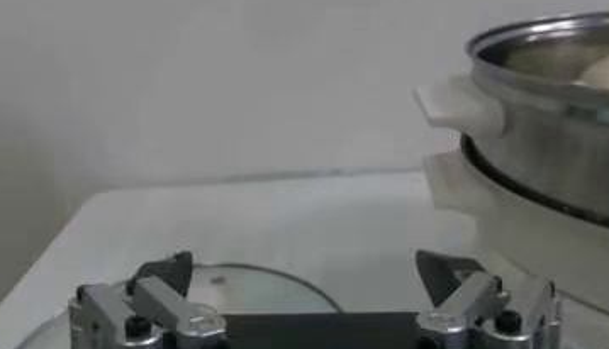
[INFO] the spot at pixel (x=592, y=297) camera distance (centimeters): 32.3
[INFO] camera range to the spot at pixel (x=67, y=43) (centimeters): 68.4
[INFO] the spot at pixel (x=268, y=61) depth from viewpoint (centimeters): 70.0
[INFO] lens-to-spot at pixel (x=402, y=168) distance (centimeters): 76.1
